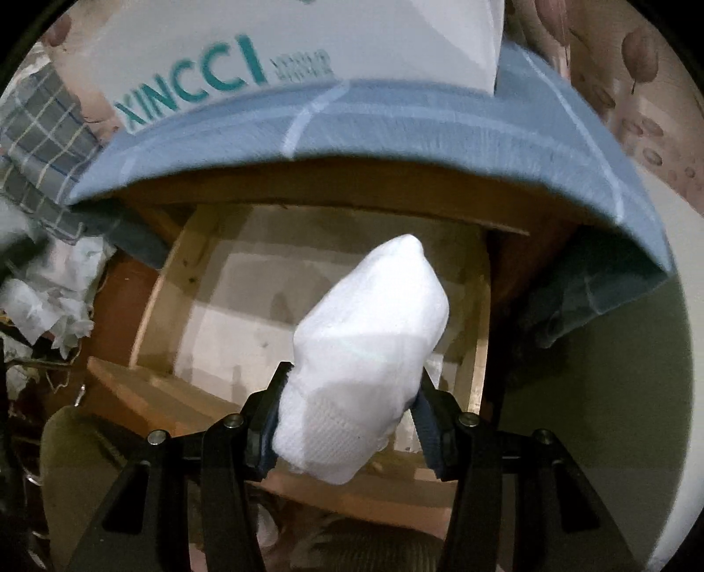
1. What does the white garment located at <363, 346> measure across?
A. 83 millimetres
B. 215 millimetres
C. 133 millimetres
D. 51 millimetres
D. 51 millimetres
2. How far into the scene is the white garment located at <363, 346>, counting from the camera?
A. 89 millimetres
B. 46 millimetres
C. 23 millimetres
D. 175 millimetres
A. 89 millimetres
